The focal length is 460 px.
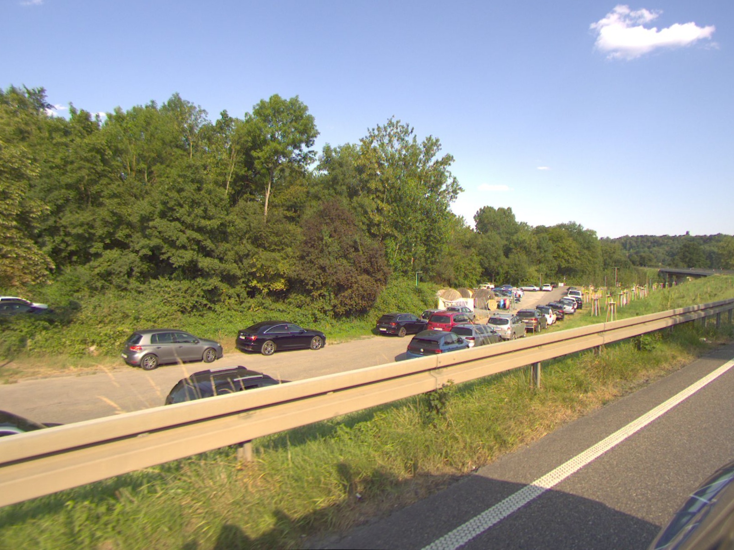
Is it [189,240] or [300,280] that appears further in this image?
[300,280]

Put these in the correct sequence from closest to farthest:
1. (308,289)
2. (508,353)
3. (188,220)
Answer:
(508,353) < (188,220) < (308,289)

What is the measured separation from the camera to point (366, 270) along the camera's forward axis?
32399mm

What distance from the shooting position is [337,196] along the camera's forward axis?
1493 inches

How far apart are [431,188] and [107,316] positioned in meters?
44.2

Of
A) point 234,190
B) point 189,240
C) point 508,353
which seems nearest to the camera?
point 508,353

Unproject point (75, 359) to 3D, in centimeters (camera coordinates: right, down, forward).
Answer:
(-1203, 336, 1816)

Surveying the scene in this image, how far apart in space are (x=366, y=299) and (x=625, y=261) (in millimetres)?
35925

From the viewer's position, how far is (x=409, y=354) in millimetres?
19976

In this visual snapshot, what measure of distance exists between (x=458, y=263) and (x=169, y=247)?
49.2 meters

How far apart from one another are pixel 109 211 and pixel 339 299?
51.8 feet

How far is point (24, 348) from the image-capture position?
706 inches

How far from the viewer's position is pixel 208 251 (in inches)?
1159

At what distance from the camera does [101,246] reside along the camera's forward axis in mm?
31878

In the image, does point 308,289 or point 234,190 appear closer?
point 308,289

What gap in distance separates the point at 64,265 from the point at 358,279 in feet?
67.9

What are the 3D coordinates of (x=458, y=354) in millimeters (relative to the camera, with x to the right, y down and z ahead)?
(4056, 3390, 20685)

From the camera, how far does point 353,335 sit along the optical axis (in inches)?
1128

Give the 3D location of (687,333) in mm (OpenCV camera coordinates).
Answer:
(6692, 1174, 9988)

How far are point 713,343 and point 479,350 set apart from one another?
47.9 feet

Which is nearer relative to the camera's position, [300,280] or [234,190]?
[300,280]

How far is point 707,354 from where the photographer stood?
8.72 m

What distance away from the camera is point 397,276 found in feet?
165
